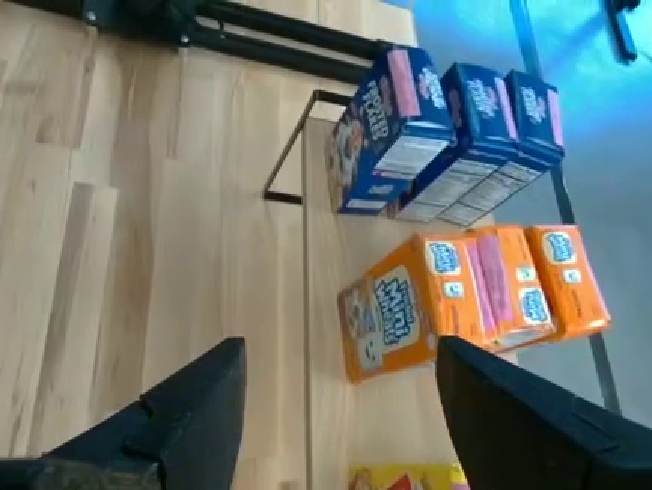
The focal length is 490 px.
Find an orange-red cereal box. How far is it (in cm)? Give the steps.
Location: (518, 300)
Endpoints: (505, 227), (524, 345)
Span in pixels = √((524 - 505)² + (345 - 227)²) = 120 px
Physical span ≈ 7.5 cm
Depth = focal length × physical span / span in pixels = 490 × 7.5 / 120 = 30.6 cm
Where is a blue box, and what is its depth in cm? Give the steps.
Location: (481, 150)
Endpoints: (444, 209), (496, 71)
Span in pixels = √((496 - 444)² + (209 - 71)²) = 147 px
Physical span ≈ 11.3 cm
Depth = focal length × physical span / span in pixels = 490 × 11.3 / 147 = 37.7 cm
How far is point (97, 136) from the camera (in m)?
0.539
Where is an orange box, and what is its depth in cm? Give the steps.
Location: (574, 299)
Endpoints: (557, 227), (581, 336)
Span in pixels = √((581 - 557)² + (336 - 227)²) = 112 px
Physical span ≈ 7.3 cm
Depth = focal length × physical span / span in pixels = 490 × 7.3 / 112 = 31.9 cm
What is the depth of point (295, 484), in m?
0.476
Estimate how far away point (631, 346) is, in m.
1.906
